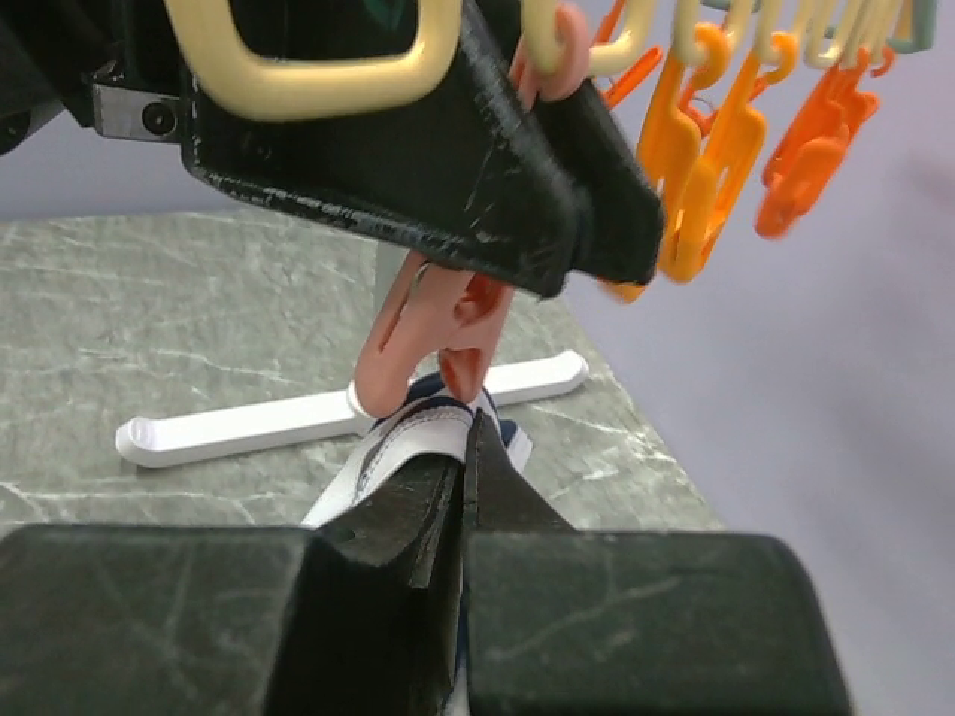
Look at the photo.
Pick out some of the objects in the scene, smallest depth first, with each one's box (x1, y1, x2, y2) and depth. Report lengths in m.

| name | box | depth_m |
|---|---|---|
| yellow plastic chain hanger | [521, 0, 657, 76] | 0.085 |
| white plastic bar | [115, 351, 589, 468] | 0.432 |

